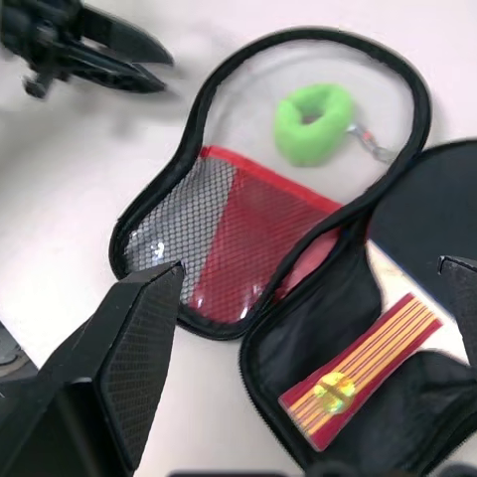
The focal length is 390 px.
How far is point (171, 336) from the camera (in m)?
0.094
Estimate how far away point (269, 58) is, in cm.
34.3
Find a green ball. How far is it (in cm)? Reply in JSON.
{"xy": [313, 116], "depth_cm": 30.2}
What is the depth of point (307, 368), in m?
0.221
